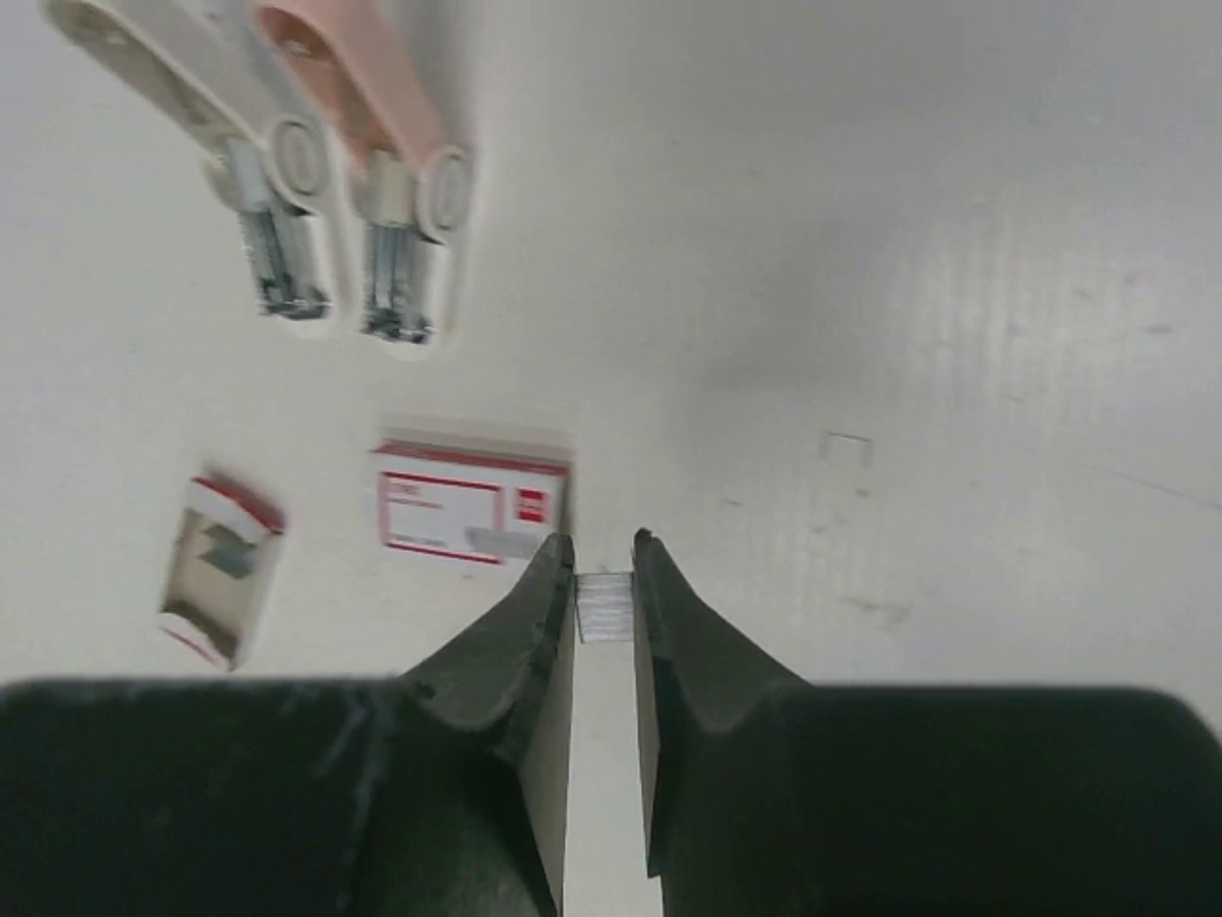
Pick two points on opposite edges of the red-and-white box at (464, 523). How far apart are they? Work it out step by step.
Actual size ≈ 3.8 cm
Edges: (460, 566), (473, 452)
Apparent size = √((473 − 460)² + (566 − 452)²) = 115 px
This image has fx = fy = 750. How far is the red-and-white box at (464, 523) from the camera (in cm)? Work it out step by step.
Distance = focal length × actual size ÷ apparent size = 750 × 3.8 ÷ 115 = 24.8 cm
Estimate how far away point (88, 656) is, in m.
0.340
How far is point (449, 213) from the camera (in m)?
0.211
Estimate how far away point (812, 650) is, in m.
0.231
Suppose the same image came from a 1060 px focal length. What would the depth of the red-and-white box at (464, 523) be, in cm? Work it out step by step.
Distance = focal length × actual size ÷ apparent size = 1060 × 3.8 ÷ 115 = 35.0 cm
